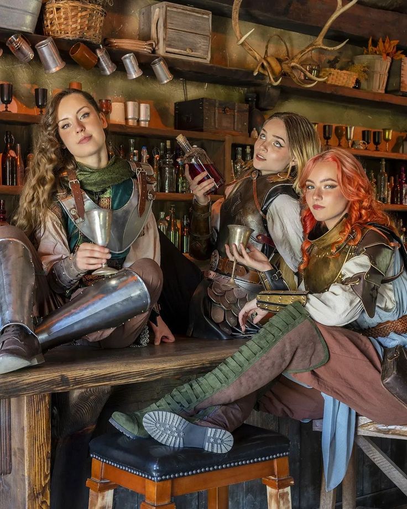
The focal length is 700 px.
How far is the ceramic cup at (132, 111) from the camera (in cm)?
414.8
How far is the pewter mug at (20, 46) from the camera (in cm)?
352.3
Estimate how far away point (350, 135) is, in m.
5.152
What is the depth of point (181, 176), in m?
4.371
